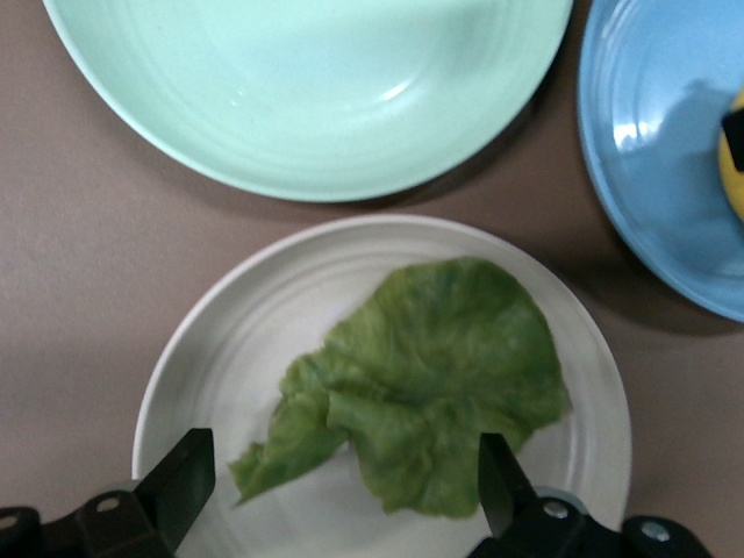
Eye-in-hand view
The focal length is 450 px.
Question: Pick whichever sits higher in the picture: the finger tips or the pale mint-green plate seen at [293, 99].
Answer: The pale mint-green plate seen at [293, 99]

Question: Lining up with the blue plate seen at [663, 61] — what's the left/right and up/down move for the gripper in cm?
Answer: 13.8 cm right, 15.8 cm up

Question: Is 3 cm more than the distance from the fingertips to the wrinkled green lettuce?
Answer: No

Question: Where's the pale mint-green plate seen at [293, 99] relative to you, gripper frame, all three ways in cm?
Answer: 2.3 cm left, 13.5 cm up, 2.9 cm forward

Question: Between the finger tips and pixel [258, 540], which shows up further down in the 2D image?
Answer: Pixel [258, 540]

